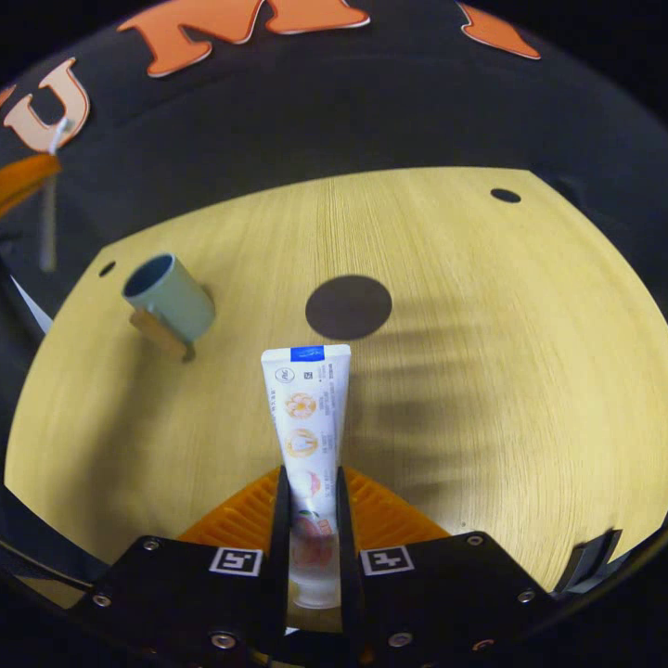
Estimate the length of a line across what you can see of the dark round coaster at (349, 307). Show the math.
True span ≈ 9.0 cm
Opposite edges: (305, 308), (391, 308)
Span in the image = 391 - 305 = 86 px
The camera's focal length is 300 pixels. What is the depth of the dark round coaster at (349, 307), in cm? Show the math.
Distance from the camera = focal length * true span / span in the image = 300 * 9.0 / 86 = 31.4 cm
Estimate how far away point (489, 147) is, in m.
0.391
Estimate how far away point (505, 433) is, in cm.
18.6
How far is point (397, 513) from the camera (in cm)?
9.5
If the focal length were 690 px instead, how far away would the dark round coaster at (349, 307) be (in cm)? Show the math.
Distance from the camera = focal length * true span / span in the image = 690 * 9.0 / 86 = 72.2 cm
